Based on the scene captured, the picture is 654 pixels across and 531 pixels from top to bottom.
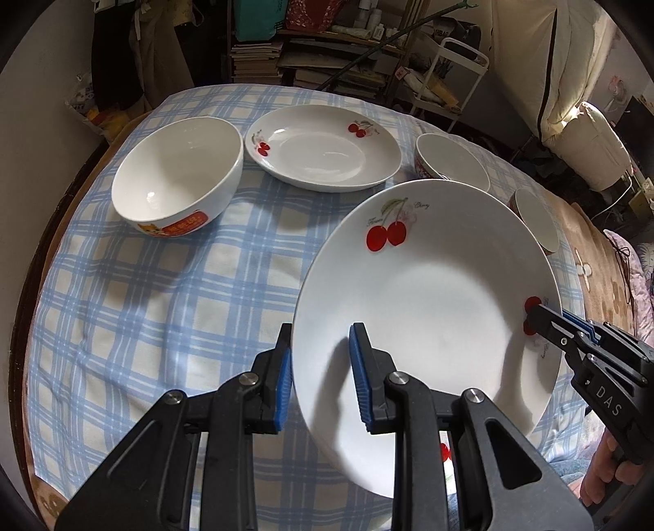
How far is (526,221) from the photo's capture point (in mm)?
305

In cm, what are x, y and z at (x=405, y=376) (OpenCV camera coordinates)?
(2.8, 3.8, 7.8)

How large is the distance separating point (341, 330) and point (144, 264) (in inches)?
7.96

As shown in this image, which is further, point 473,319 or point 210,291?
point 210,291

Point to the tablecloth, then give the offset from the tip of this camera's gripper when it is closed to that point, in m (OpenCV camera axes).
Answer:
[163,309], offset (-0.141, 0.004, 0.058)

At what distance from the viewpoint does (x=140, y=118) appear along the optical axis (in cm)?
34.6

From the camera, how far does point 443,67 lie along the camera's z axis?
718 millimetres

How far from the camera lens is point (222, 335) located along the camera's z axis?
192 mm

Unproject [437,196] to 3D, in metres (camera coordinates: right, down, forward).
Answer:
(0.069, -0.042, 0.139)

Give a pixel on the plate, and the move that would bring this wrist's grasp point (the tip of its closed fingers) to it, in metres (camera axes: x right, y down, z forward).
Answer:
(428, 309), offset (0.066, -0.007, 0.017)

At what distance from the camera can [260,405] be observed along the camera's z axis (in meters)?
0.070

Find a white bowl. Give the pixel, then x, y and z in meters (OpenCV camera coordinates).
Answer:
(175, 184), at (-0.165, -0.091, 0.235)

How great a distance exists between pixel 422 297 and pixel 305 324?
0.081 meters

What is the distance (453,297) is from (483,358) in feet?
0.164

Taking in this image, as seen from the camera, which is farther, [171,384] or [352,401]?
[171,384]

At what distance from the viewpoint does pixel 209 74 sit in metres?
0.732

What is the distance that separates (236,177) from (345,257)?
5.22 inches

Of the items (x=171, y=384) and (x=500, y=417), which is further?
(x=171, y=384)

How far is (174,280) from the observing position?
201mm

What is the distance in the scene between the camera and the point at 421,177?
282mm
